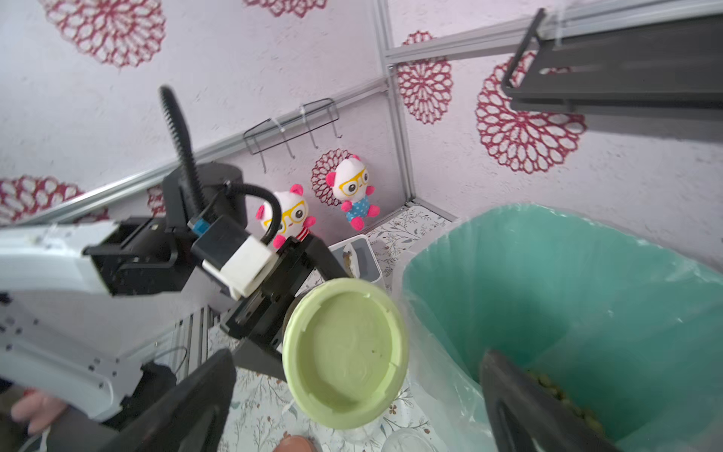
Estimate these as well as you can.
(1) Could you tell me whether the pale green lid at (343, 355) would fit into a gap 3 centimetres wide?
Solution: no
